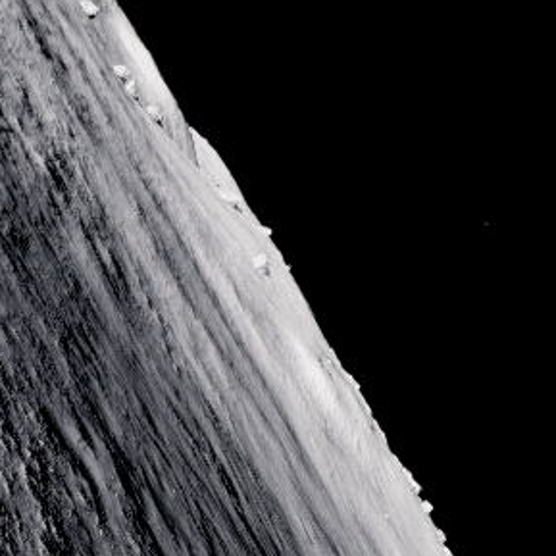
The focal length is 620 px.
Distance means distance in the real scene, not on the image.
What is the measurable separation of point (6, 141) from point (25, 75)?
12237mm

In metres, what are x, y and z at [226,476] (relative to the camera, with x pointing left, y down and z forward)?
(1.51, 5.71, 18.22)

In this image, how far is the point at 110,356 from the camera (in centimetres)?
1282

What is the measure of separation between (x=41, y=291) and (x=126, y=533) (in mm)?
5082

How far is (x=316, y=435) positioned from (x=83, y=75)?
42.9 metres

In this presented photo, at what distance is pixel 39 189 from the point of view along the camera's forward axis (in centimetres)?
1751

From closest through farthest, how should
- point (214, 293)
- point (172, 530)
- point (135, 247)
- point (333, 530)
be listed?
point (172, 530)
point (135, 247)
point (333, 530)
point (214, 293)

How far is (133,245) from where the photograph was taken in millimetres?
29467

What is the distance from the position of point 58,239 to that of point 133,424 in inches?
271

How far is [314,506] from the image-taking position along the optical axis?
3897cm

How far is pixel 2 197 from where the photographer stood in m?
12.6

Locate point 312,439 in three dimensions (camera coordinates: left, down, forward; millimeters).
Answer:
(-3513, 16340, 63548)

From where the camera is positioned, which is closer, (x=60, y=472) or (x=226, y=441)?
(x=60, y=472)

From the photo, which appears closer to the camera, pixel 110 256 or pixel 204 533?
pixel 204 533

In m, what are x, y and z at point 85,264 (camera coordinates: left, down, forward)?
(5.36, -0.41, 17.30)

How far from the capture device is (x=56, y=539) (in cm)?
502

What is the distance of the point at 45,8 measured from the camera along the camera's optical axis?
191 ft

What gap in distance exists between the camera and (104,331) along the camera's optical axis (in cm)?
1415

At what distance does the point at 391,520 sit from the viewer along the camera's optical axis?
7718 cm

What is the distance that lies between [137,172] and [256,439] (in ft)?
97.8

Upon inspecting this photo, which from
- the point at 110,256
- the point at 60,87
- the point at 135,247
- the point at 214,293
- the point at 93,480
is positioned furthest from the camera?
the point at 214,293

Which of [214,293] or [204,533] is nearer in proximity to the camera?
[204,533]

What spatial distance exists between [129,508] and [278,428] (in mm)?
38168
